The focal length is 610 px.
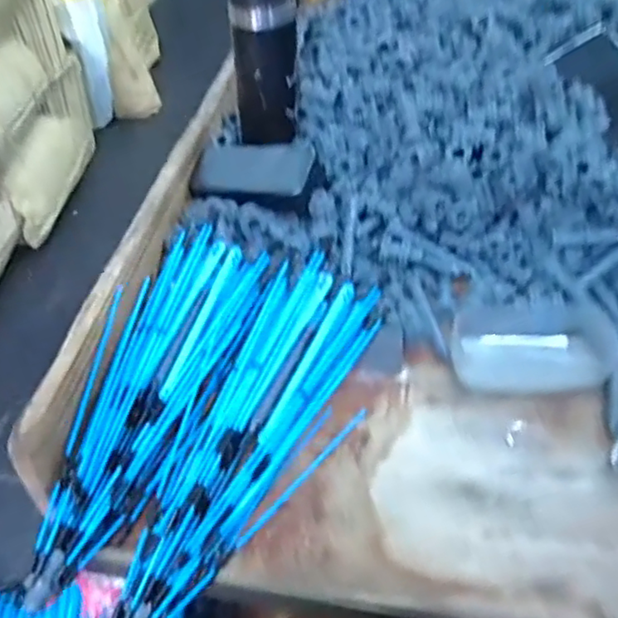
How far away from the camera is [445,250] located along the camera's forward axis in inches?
23.32

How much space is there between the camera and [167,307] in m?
0.474

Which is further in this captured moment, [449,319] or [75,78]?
[75,78]

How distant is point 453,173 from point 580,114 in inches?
5.90

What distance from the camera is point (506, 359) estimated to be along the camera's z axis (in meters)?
0.524

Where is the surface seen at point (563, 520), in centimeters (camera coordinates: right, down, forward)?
(17.0, 14.3, 42.4)

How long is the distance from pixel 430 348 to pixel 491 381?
57mm

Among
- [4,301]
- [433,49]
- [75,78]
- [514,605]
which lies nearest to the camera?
[514,605]

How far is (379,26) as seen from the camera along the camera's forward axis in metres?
0.759

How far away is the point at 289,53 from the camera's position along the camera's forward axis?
0.627 meters

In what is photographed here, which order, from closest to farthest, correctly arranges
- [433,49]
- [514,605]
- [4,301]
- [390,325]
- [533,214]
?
[514,605] < [390,325] < [533,214] < [433,49] < [4,301]

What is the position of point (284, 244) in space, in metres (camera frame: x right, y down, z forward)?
(-0.025, -0.061, 0.589)

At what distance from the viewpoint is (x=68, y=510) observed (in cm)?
39.0

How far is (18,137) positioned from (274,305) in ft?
5.377

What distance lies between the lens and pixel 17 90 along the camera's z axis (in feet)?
6.326

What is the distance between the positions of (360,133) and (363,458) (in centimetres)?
34.7

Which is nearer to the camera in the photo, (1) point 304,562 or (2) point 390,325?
(1) point 304,562

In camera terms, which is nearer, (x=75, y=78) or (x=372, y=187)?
(x=372, y=187)

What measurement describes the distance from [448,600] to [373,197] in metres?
0.368

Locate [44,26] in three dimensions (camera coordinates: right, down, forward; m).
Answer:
(-0.915, -0.972, 2.070)

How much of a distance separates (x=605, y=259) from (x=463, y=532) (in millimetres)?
296

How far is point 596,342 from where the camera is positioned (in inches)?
20.80

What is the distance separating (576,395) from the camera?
49.8cm
